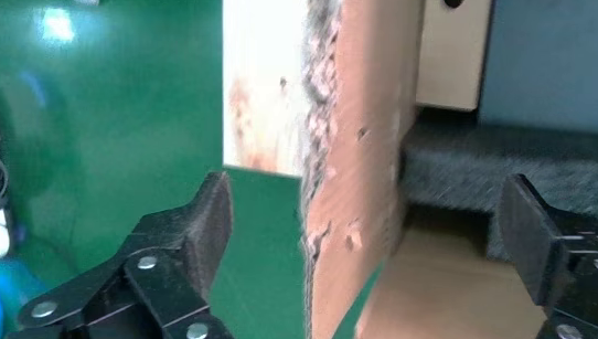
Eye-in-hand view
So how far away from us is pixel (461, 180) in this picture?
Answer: Roughly 37.9 centimetres.
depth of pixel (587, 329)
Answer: Roughly 8.8 centimetres.
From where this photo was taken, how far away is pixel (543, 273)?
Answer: Roughly 12.8 centimetres.
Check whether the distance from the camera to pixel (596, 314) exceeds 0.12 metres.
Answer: No.
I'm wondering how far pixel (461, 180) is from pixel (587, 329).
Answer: Roughly 30.1 centimetres.
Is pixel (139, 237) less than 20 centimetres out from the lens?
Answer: Yes.
